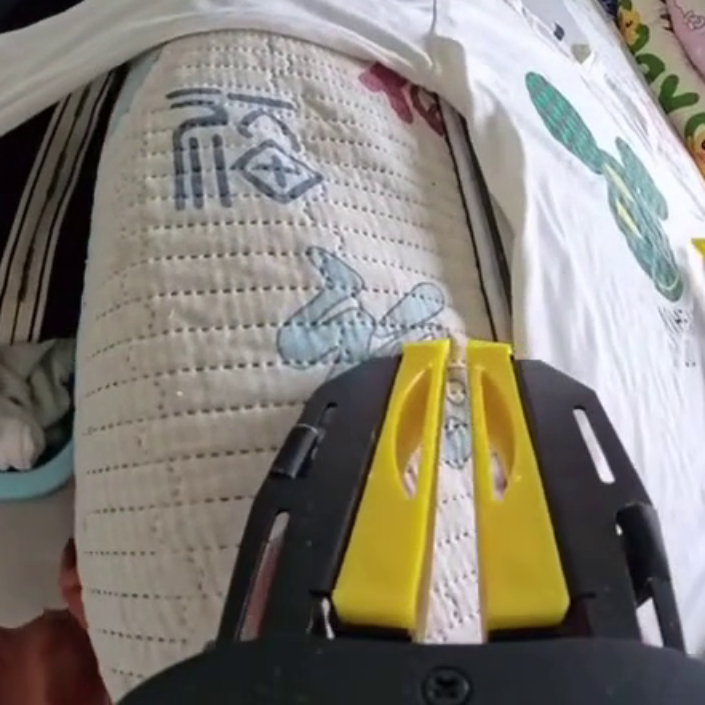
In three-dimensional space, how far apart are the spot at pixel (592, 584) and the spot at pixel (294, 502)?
5.4 cm.
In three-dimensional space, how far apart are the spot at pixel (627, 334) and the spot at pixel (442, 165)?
17.8 cm.
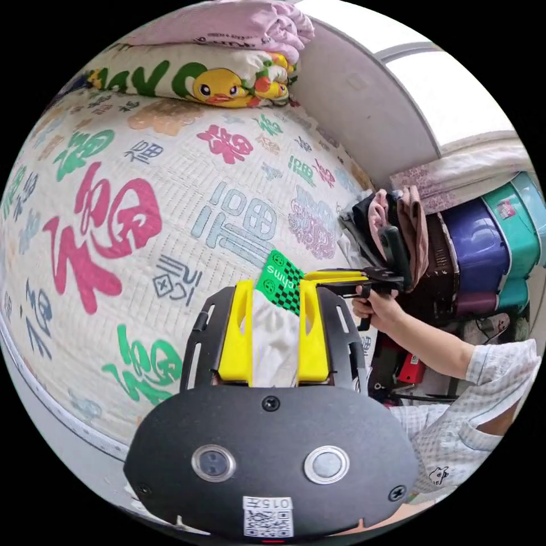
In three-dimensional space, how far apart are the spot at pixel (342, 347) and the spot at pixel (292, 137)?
64.2 cm.
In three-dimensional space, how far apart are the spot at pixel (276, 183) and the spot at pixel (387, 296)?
32.1 cm.
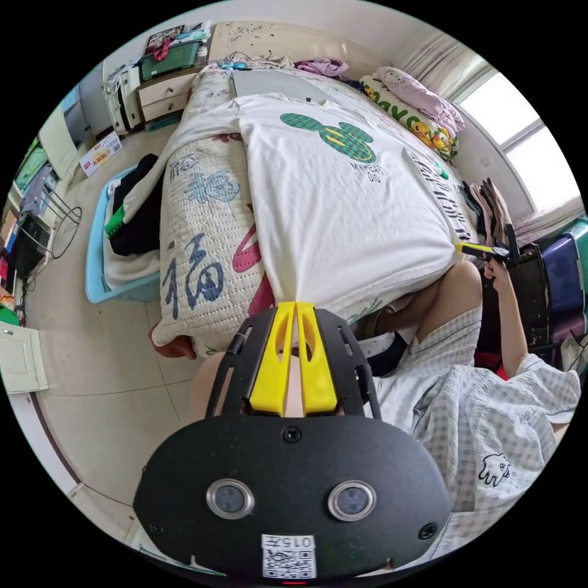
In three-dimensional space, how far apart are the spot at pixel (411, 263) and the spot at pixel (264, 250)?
29.4 cm.
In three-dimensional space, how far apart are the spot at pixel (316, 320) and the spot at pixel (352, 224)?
22.6 cm.
